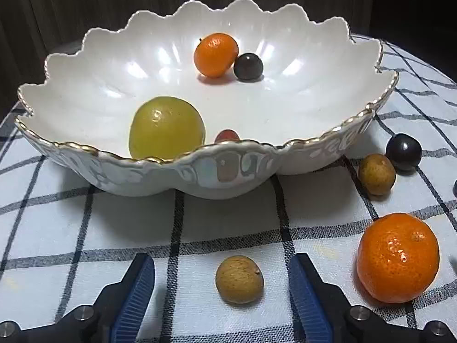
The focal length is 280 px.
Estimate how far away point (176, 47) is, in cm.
28.9
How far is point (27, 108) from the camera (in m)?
0.160
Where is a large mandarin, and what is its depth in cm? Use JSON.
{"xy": [398, 257], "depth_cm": 10.1}
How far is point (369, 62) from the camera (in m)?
0.179
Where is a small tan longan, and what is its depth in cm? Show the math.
Location: (239, 279)
Edge pixels: (215, 280), (264, 280)
Span in pixels = 264 − 215 = 49 px
Physical span ≈ 2.2 cm
Distance = focal length × physical span / span in pixels = 280 × 2.2 / 49 = 12.6 cm
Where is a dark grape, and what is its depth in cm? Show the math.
Location: (249, 67)
Edge pixels: (232, 68), (263, 66)
Span in pixels = √((263 − 232)² + (68 − 66)²) = 31 px
Physical span ≈ 2.9 cm
Distance = focal length × physical span / span in pixels = 280 × 2.9 / 31 = 26.2 cm
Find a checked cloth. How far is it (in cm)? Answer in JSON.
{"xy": [40, 232], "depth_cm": 16.2}
